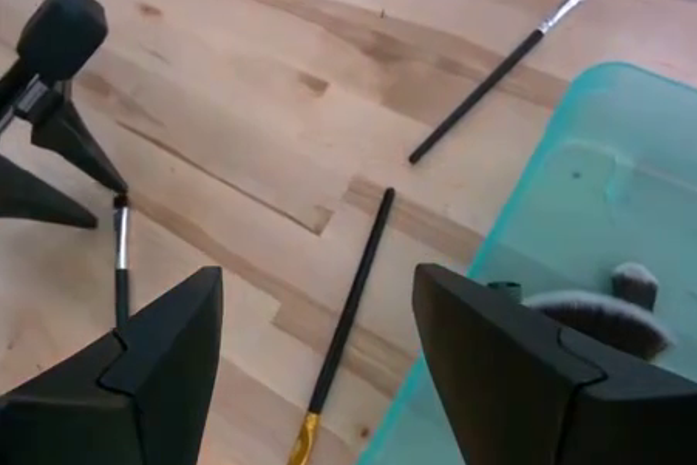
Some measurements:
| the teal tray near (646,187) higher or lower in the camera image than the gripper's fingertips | higher |
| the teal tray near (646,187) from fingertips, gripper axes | right 7.0 in / down 1.0 in / forward 5.8 in |
